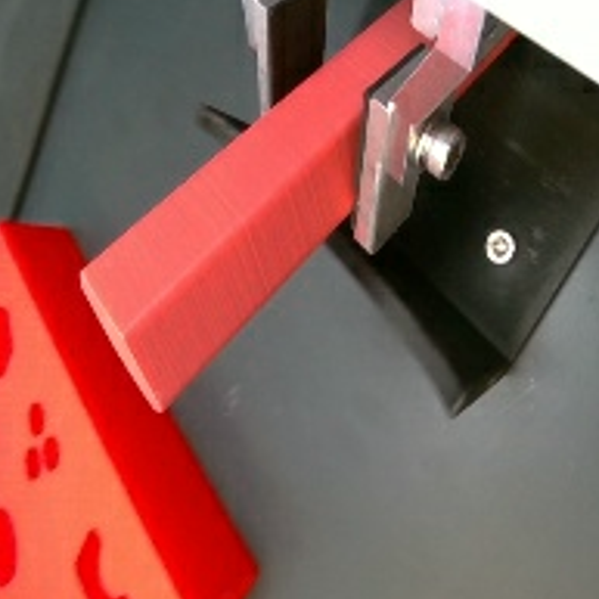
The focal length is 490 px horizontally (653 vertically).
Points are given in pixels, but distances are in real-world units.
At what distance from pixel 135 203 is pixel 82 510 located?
14.1 cm

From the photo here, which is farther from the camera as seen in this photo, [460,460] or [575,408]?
[460,460]

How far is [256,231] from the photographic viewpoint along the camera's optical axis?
11.9 centimetres

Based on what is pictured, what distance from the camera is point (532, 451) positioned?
0.188 meters

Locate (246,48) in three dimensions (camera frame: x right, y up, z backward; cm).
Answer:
(-2.9, 10.4, -26.3)

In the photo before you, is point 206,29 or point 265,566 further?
point 206,29

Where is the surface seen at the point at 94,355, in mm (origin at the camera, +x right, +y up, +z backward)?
(-121, -25, -287)

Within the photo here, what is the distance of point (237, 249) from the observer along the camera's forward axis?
116 millimetres

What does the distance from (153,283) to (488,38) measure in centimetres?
8.2

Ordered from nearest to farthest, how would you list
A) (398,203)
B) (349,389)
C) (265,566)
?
(398,203) → (349,389) → (265,566)

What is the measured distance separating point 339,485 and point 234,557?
0.066 metres

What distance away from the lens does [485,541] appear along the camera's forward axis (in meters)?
0.197

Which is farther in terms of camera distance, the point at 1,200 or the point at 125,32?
the point at 1,200

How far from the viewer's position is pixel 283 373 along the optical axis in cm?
25.0

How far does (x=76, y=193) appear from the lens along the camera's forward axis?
0.348m

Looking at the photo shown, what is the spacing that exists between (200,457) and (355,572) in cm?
10.2

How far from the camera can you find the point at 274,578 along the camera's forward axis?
0.254 metres

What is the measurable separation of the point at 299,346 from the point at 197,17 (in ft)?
0.525

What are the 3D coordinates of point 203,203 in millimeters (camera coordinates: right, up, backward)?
(-24, 18, -119)

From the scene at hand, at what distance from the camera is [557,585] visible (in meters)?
0.183

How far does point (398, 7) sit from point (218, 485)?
0.207m

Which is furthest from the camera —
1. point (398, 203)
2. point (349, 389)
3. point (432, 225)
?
point (349, 389)

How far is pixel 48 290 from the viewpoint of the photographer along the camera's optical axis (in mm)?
298
